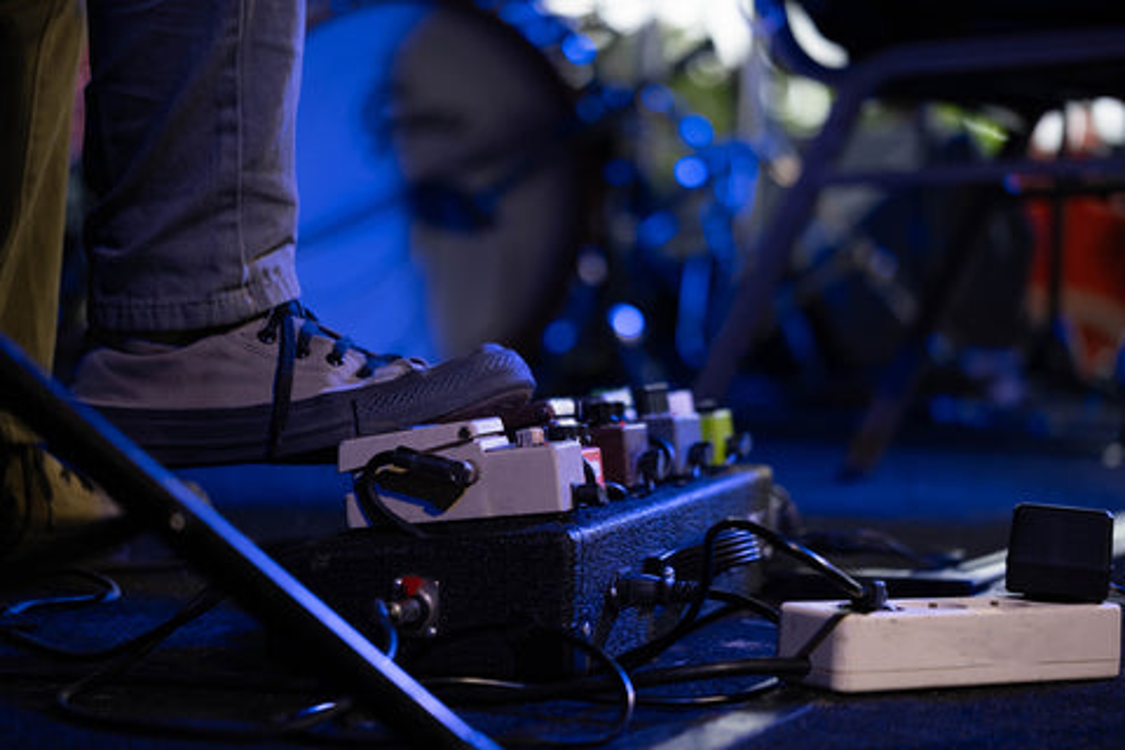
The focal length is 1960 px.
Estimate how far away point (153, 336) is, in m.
1.299
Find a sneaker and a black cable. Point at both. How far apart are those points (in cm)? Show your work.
Sneaker: at (284, 392), depth ≈ 127.7 cm
Black cable: at (708, 575), depth ≈ 118.7 cm
Gap in the image plane ≈ 29.1 cm
Depth gap = 127.7 - 118.7 = 9.0 cm
Straight-line distance = sqrt(gap in the image plane^2 + depth gap^2) = sqrt(29.1^2 + 9.0^2) = 30.5 cm
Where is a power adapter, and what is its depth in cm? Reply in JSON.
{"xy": [1060, 554], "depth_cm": 116.6}
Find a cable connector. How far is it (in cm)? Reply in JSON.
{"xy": [652, 591], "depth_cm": 118.5}
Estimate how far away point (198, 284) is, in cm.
128.6
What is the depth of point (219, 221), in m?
1.280
